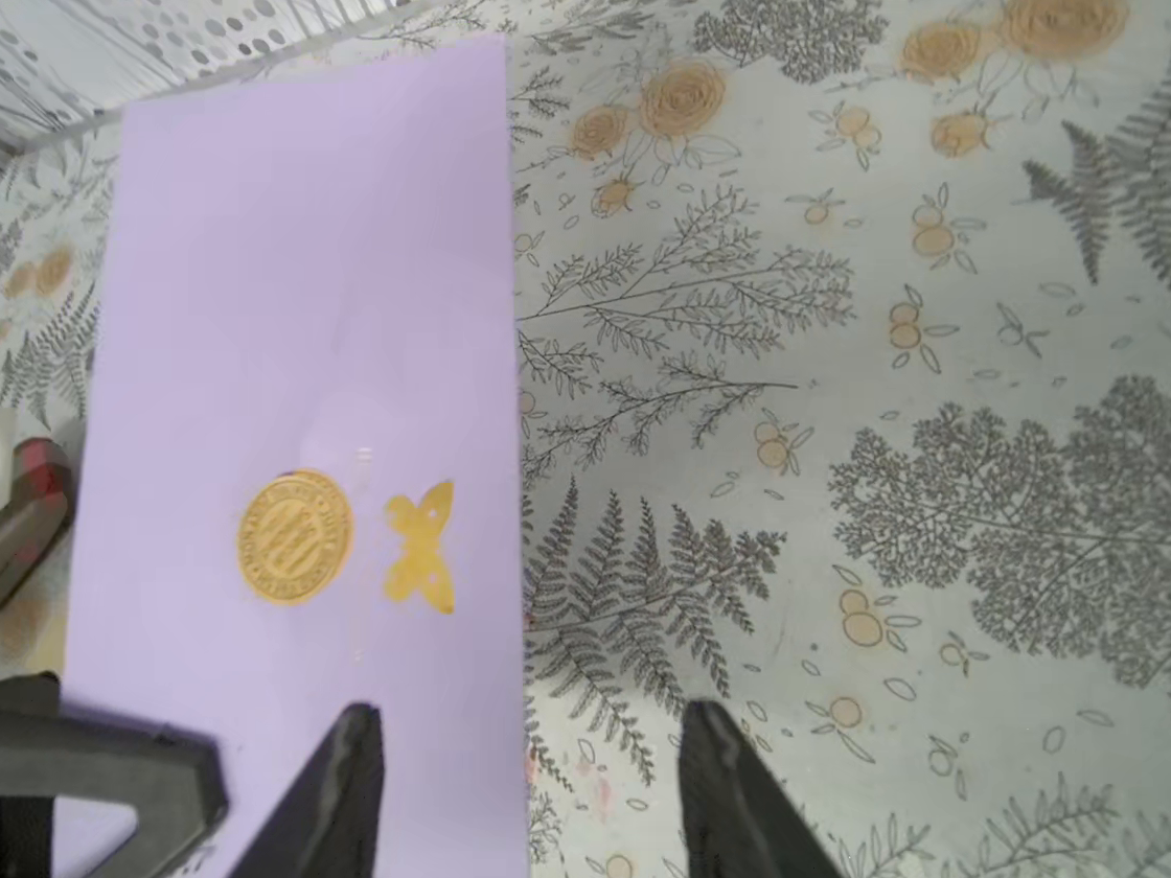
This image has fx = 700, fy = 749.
The real-world width of the gold round seal is close to 1 inch.
The image puts the gold butterfly sticker at a depth of 6 inches.
The gold butterfly sticker at (419, 543) lies at a distance from the gold round seal at (293, 535) of about 1 inch.
From the viewpoint of this photo, the gold round seal is 6 inches away.
